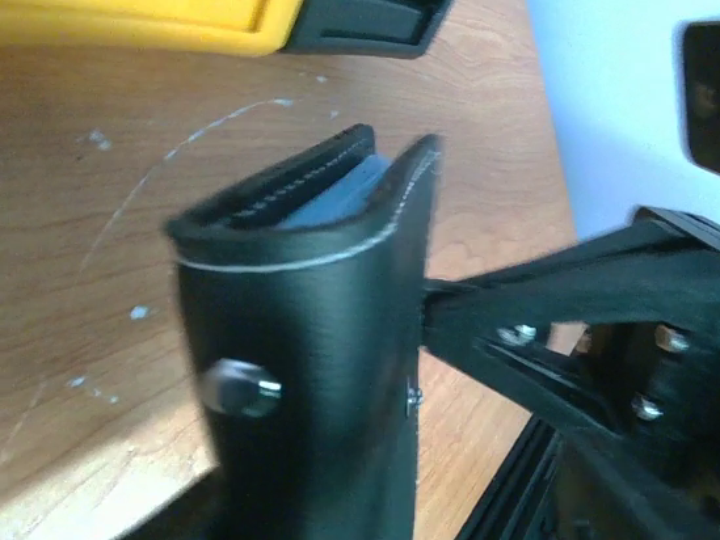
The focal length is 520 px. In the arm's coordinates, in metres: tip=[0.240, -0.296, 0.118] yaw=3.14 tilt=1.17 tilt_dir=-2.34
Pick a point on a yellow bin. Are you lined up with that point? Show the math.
Yellow bin: pixel (205, 4)
Spot straight below the gripper: (109, 449)
Gap right in the picture ≈ -0.014 m, ignoring height (the point only appears right of the landing spot because of the viewpoint)
Gap up in the picture ≈ 0.131 m
Picture right, in the arm's axes = (cos(yaw), sin(yaw)) = (cos(3.14), sin(3.14)) = (-1.000, 0.002)
Picture up, in the arm's axes = (-sin(yaw), cos(yaw)) = (-0.002, -1.000)
Move = gap right · picture right + gap up · picture up = -0.014 · (-1.000, 0.002) + 0.131 · (-0.002, -1.000) = (0.014, -0.131) m
Goal = tip + move = (0.240, -0.296) + (0.014, -0.131) = (0.254, -0.427) m
Distance to move = √(0.014² + (-0.131)²) = 0.132 m
Lined up (within 0.02 m)? 0.132 ≥ 0.02, so no
